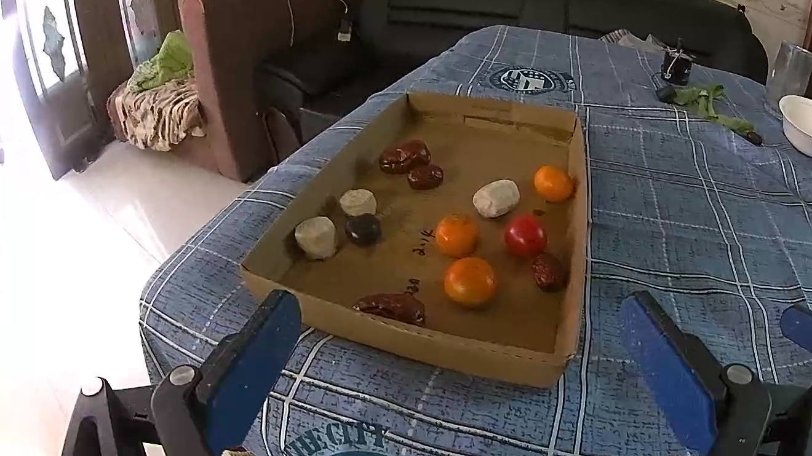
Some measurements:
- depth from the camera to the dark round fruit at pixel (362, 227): 26.8 centimeters
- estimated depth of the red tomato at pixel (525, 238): 25.5 centimeters
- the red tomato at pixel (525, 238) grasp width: 2.9 centimeters
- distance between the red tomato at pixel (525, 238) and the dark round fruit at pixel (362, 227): 11.7 centimeters
